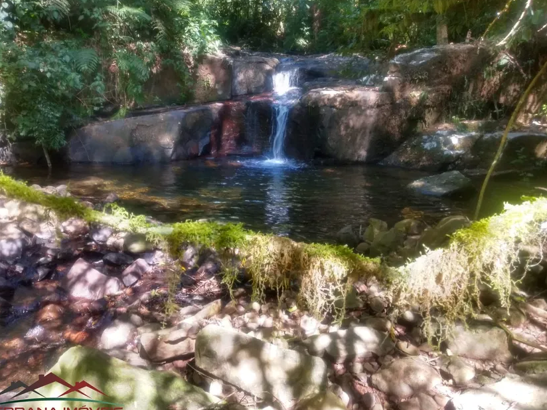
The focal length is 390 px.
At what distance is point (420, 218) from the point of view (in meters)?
6.60

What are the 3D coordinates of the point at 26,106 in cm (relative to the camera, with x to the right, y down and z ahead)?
(-648, -258, 1011)

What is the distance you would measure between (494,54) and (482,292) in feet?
32.3

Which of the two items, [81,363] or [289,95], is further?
[289,95]

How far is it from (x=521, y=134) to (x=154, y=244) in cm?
929

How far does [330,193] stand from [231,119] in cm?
636

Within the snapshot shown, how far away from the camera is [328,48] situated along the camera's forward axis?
19936 millimetres

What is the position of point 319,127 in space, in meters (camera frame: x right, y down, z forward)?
(1.42, -2.37, 11.94)

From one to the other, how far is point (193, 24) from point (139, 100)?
10.7 ft

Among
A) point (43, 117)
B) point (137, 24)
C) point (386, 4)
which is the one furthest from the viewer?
point (137, 24)

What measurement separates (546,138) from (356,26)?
611 centimetres

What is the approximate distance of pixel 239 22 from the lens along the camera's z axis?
21.2m

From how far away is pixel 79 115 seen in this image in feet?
37.1

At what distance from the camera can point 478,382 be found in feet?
8.21

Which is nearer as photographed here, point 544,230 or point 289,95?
point 544,230

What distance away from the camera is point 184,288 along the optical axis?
4.03 m

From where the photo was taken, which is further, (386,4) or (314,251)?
(386,4)

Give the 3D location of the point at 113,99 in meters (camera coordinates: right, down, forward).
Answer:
(-5.33, -3.52, 12.86)

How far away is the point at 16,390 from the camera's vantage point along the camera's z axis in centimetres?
265

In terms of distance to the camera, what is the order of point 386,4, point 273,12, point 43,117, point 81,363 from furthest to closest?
point 273,12 > point 43,117 > point 386,4 > point 81,363

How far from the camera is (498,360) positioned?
2.69 meters

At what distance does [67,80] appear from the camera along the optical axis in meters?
9.72

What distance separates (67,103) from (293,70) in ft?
27.7
